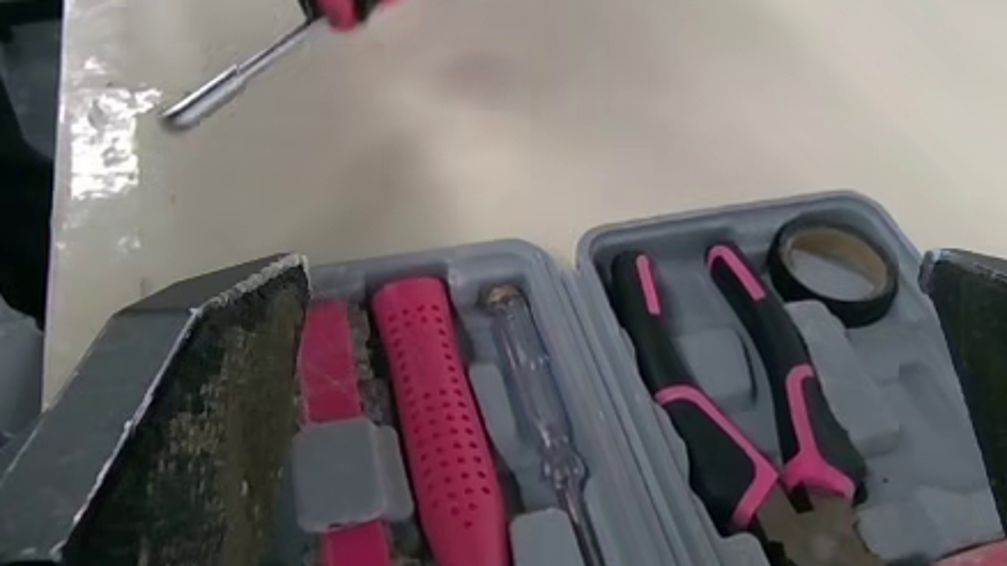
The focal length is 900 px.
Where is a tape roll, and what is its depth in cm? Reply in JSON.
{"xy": [824, 261], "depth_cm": 31.0}
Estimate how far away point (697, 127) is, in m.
0.383
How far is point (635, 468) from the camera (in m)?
0.238
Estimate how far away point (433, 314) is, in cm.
27.0
